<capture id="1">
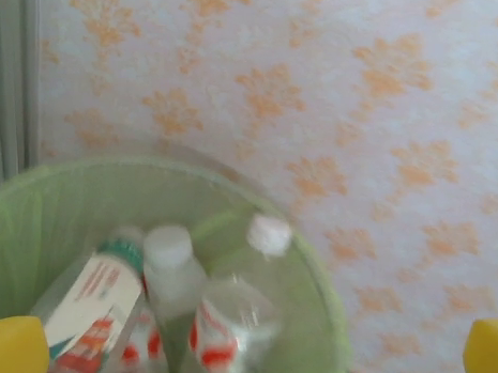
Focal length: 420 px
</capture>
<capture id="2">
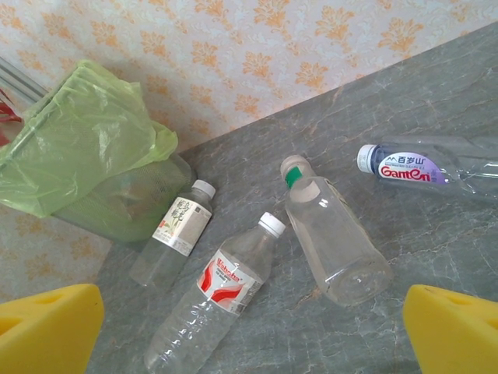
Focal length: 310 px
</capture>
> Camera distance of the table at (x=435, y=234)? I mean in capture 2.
0.287 metres.
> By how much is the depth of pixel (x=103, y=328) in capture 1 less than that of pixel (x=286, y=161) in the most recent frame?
0.156 metres.
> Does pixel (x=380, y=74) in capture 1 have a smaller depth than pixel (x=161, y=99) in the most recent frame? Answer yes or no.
Yes.
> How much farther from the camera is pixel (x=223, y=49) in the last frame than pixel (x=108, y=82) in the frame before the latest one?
0.143 metres.
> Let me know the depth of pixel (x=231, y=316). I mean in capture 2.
0.348 metres.
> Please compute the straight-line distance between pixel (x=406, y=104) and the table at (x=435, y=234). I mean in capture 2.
0.192 metres.
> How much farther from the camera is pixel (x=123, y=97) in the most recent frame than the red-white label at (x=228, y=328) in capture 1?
0.165 metres.
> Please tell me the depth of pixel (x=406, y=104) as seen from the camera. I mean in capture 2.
0.398 metres.
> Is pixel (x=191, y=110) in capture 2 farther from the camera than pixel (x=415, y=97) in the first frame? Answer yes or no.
Yes.
